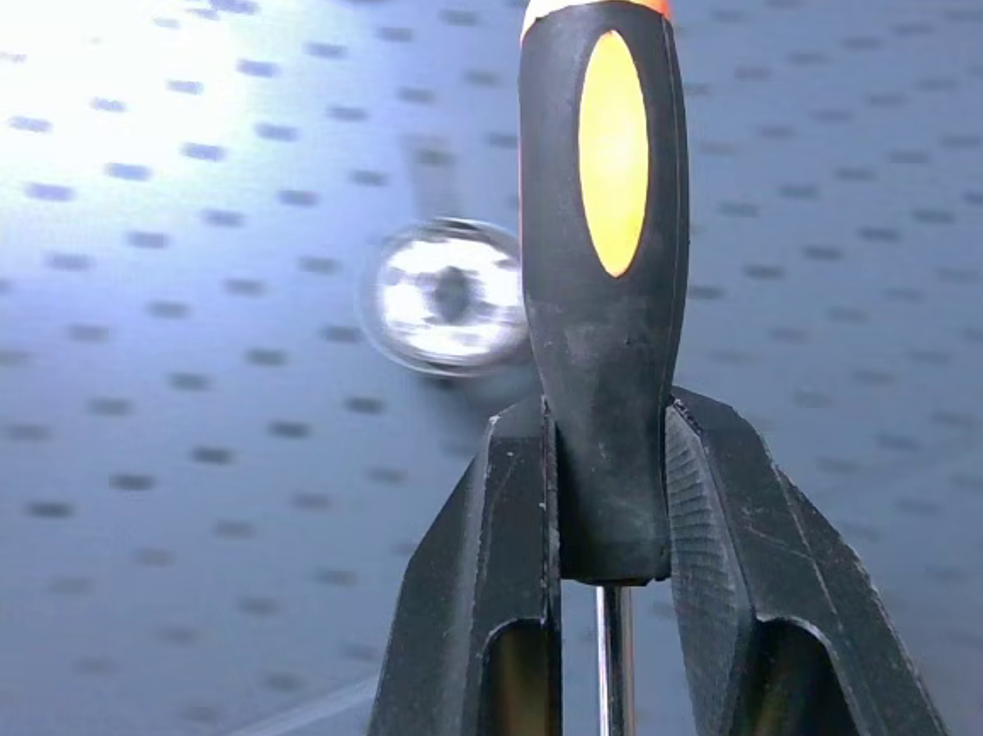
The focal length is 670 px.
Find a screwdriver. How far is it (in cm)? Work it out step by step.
Position in the image: (602, 153)
Edge pixels: (536, 360), (674, 360)
Size in pixels = 674 − 536 = 138 px
Physical size ≈ 1.9 cm
Depth = focal length × physical size ÷ size in pixels = 670 × 1.9 ÷ 138 = 9.2 cm
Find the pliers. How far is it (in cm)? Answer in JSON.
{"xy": [618, 481], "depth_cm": 8.8}
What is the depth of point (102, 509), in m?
0.204
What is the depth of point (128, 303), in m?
0.211
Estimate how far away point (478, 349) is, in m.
0.215
